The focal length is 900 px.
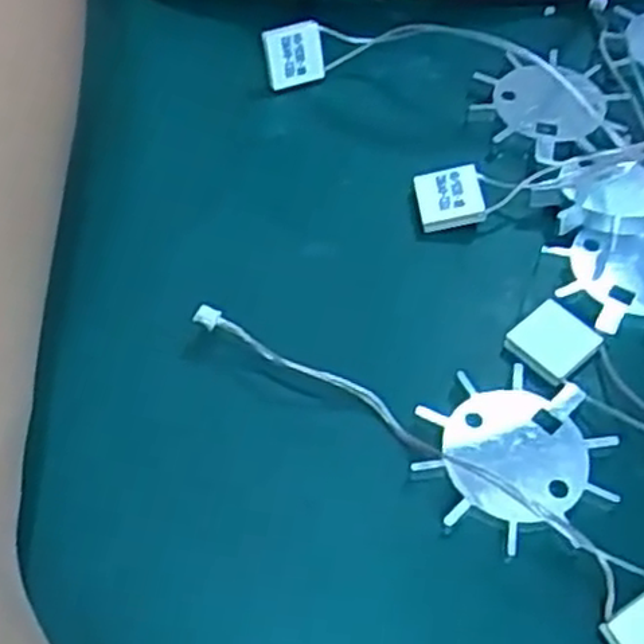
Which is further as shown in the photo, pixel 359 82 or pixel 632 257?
pixel 359 82

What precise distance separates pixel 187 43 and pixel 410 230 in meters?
0.092

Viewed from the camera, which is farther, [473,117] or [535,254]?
[473,117]

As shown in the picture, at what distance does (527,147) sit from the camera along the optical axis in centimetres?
23.9

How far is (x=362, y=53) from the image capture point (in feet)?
0.839

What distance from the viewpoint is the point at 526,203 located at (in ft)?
0.740

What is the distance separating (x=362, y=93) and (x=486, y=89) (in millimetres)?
34

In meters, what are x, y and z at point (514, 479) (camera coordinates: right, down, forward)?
(0.038, 0.031, 0.185)

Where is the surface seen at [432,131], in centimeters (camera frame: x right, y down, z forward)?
(3.0, -5.1, 24.4)

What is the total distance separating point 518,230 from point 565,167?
0.020 m

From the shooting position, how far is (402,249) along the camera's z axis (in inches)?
8.76

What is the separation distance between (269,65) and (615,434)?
132mm

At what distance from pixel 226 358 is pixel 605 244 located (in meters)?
0.094

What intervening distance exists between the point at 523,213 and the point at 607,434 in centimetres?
6.1

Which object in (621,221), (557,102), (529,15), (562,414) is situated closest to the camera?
(562,414)

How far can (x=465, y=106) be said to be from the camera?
24.8cm

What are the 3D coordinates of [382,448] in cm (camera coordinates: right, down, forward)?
(1.3, 2.7, 19.2)

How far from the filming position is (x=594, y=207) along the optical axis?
0.219 m

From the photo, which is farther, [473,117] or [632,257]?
[473,117]

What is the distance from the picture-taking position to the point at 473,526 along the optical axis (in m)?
0.183

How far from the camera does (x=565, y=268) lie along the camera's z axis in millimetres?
220

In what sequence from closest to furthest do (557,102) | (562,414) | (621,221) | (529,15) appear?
(562,414)
(621,221)
(557,102)
(529,15)

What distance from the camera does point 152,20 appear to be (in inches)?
10.46
